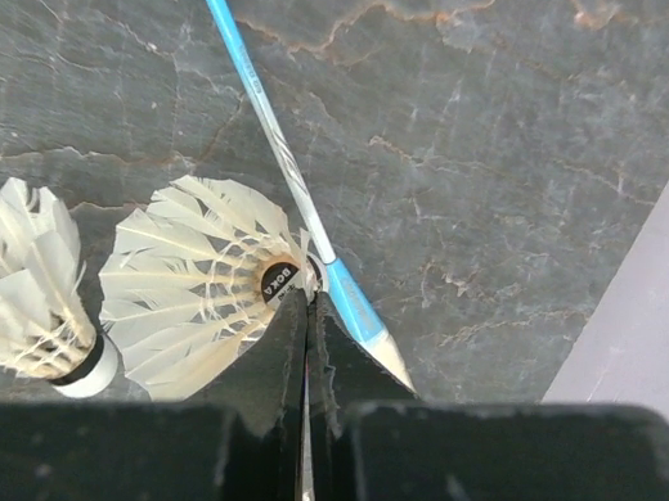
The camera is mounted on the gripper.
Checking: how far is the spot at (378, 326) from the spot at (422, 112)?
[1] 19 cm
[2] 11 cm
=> 2
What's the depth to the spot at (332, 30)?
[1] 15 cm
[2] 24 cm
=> 2
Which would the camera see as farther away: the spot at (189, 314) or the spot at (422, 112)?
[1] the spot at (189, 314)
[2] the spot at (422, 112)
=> 2
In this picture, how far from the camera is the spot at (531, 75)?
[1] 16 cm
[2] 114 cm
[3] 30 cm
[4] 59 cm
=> 3
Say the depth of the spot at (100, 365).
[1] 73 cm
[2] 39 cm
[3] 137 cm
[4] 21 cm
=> 4
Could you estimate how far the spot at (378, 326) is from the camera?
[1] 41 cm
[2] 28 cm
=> 2
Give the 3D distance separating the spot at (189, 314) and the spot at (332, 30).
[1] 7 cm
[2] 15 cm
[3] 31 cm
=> 2
